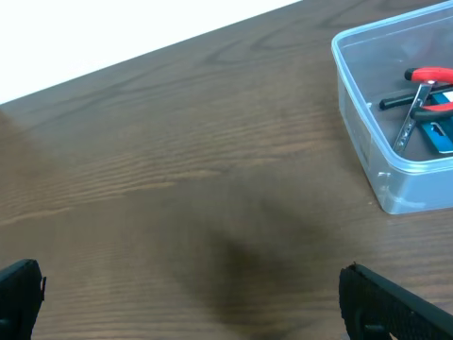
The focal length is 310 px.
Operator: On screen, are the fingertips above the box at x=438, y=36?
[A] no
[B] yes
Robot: [A]
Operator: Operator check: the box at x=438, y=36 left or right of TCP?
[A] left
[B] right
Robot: [B]
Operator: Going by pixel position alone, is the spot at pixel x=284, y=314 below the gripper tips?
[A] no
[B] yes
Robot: [B]
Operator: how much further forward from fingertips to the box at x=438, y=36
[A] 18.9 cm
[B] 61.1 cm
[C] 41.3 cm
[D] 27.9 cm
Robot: [D]
